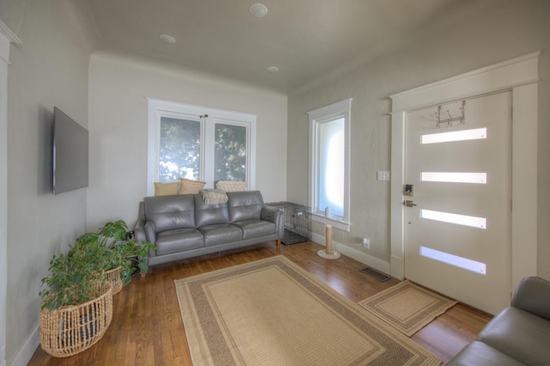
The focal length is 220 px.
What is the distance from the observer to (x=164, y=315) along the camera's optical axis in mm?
2016

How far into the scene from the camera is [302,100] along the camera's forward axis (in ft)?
14.4

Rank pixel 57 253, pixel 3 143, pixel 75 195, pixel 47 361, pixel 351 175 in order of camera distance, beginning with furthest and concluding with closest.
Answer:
pixel 351 175, pixel 75 195, pixel 57 253, pixel 47 361, pixel 3 143

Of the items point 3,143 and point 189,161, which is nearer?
point 3,143

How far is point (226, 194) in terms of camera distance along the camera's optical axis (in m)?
3.83

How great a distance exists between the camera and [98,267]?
177 cm

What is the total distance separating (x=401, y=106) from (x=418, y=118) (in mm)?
255

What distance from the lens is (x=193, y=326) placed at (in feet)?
6.13

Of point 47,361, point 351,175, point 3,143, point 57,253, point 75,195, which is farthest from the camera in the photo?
point 351,175

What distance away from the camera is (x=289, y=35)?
262 centimetres

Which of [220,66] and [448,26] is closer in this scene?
[448,26]

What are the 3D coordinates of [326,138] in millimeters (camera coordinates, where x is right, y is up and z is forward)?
(910, 788, 3928)

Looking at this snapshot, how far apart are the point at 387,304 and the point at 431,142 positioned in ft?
5.82

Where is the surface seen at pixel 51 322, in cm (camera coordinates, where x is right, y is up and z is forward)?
(-151, -94, 149)

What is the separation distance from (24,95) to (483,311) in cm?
414

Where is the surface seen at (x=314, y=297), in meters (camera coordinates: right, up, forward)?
(0.41, -1.19, 2.29)

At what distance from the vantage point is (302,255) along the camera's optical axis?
3426mm

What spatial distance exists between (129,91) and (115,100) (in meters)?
0.24

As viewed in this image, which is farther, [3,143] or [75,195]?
[75,195]

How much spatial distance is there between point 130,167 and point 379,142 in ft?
12.0

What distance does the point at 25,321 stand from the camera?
1530mm

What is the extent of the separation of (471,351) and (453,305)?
4.67 feet

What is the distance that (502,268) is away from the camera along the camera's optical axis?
1.98m
